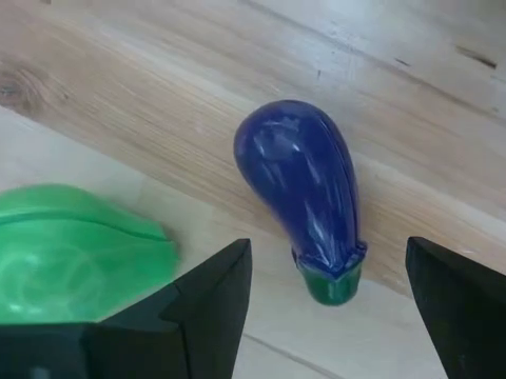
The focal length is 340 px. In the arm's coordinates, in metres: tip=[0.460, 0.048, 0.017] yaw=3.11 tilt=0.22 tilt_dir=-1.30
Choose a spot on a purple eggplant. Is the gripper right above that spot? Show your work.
Purple eggplant: at (302, 194)
Spot straight below the gripper: (330, 249)
Gap right in the picture ≈ -0.009 m
Gap up in the picture ≈ 0.018 m
Picture right, in the arm's axes = (cos(yaw), sin(yaw)) = (cos(3.11), sin(3.11)) = (-1.000, 0.032)
Picture up, in the arm's axes = (-sin(yaw), cos(yaw)) = (-0.032, -1.000)
Move = gap right × picture right + gap up × picture up = -0.009 × (-1.000, 0.032) + 0.018 × (-0.032, -1.000) = (0.008, -0.018) m
Target = tip + move = (0.460, 0.048) + (0.008, -0.018) = (0.468, 0.030) m
Distance to move = √(0.008² + (-0.018)²) = 0.01970 m
Lined up (within 0.02 m)? 0.01970 < 0.02, so yes
